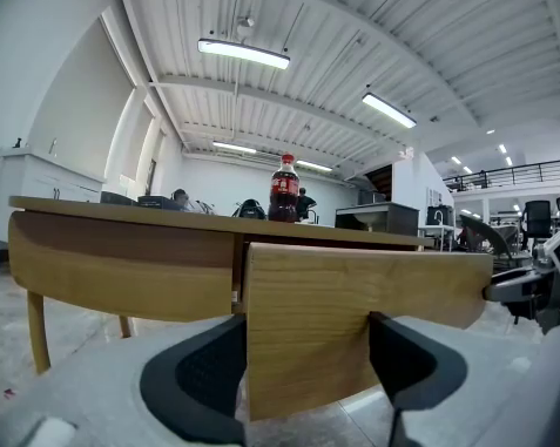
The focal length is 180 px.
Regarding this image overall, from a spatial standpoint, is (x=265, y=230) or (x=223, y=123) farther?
(x=223, y=123)

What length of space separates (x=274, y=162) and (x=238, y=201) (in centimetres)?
171.7

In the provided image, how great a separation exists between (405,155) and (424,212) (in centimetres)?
165.8

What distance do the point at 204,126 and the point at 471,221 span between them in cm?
541.7

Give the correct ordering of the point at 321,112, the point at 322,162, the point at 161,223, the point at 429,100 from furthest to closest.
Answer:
the point at 322,162 → the point at 321,112 → the point at 429,100 → the point at 161,223

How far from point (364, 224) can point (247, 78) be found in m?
3.071

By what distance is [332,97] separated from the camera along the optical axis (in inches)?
109.55

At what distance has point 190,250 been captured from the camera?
7.76 inches

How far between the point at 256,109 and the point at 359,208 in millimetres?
3308

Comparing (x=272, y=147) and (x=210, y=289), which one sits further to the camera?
(x=272, y=147)

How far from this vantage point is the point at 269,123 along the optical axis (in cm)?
403.8

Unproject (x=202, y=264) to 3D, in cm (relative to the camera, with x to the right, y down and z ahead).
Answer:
(-9.1, 4.7, 20.1)

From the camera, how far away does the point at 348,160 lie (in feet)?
17.113

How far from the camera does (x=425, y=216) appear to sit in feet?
10.488

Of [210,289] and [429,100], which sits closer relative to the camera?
[210,289]

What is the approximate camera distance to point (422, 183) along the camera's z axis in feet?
10.862

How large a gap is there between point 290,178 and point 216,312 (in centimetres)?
28.1

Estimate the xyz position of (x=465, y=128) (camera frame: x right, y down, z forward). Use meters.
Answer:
(3.565, -1.988, 2.118)

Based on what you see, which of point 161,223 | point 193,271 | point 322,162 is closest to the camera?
point 161,223

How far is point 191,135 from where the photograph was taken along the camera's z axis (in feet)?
15.262

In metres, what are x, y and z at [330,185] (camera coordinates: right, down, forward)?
(1.736, -1.334, 5.953)

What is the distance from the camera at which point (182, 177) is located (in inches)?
207.75

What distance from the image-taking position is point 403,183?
12.998 ft
